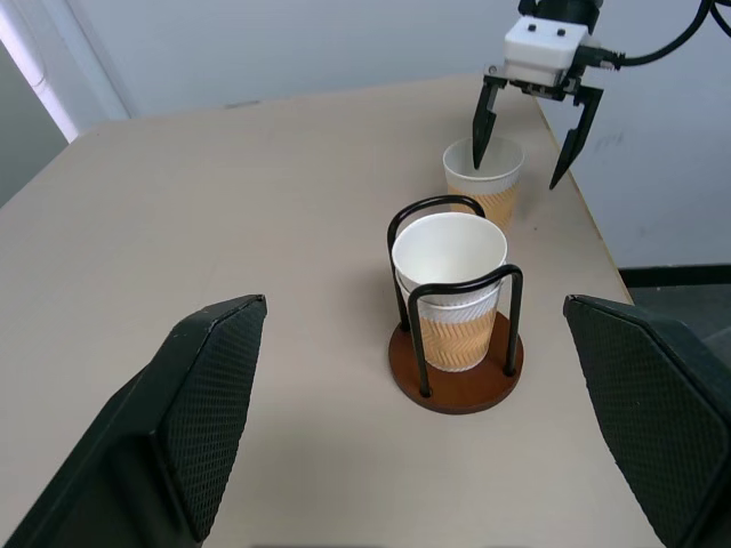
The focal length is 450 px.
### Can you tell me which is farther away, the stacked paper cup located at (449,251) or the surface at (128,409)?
the stacked paper cup located at (449,251)

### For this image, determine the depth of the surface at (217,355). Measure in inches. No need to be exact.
3 inches

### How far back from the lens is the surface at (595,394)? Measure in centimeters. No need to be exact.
9 centimeters

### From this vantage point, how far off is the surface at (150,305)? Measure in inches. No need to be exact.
17 inches

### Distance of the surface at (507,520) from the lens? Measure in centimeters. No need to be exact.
27 centimeters

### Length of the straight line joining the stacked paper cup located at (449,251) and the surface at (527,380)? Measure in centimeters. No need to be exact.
11 centimeters

